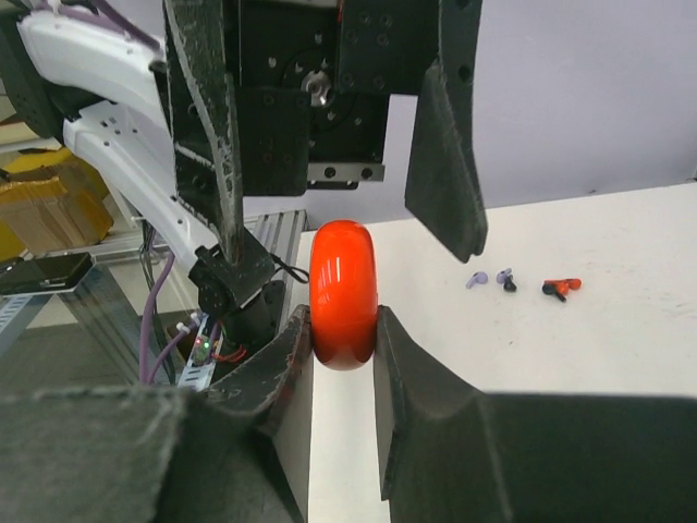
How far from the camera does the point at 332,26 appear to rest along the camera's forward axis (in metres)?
0.196

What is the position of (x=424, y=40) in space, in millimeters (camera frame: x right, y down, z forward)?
(34, -103, 194)

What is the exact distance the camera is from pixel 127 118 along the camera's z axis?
0.451 meters

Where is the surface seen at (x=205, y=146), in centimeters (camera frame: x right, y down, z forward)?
(-6.1, -5.0, 17.8)

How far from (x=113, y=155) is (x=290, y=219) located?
37.5cm

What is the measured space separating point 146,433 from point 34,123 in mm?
524

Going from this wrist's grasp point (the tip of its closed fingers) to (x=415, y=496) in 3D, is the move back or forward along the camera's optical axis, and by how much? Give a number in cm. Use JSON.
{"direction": "back", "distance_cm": 8.2}

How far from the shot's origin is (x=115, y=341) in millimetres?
1014

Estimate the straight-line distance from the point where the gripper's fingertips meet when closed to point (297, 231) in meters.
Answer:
0.610

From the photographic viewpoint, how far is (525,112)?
68.9 cm

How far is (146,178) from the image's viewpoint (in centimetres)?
44.4

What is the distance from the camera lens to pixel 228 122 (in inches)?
5.66

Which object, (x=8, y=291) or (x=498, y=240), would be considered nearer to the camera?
(x=498, y=240)

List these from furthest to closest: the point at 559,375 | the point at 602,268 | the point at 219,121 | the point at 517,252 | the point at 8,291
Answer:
the point at 8,291 > the point at 517,252 > the point at 602,268 > the point at 559,375 > the point at 219,121

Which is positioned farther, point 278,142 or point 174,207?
point 174,207

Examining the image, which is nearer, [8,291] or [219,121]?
[219,121]

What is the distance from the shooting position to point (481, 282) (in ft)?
1.858

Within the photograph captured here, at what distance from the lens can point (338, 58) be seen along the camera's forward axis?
19.1 cm

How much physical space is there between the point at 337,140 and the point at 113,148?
325 mm

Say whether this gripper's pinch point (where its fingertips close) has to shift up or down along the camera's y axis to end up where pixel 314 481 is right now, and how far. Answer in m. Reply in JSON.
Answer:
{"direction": "down", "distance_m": 0.183}

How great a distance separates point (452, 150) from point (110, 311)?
100.1 centimetres

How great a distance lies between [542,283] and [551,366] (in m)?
0.134

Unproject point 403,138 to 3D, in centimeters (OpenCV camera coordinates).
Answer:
(9.0, -21.3, 71.9)

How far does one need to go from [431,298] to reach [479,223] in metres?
0.414

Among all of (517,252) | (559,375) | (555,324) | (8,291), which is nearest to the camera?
(559,375)

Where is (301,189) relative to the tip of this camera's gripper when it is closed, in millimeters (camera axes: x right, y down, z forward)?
(-23, -55, 58)

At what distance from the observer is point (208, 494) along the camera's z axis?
4.5 cm
